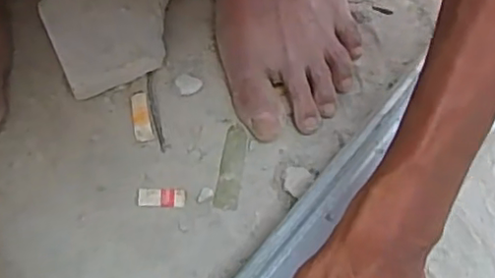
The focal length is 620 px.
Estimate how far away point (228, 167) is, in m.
0.42
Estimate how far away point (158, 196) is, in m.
0.41
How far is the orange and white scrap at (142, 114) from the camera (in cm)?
42.6
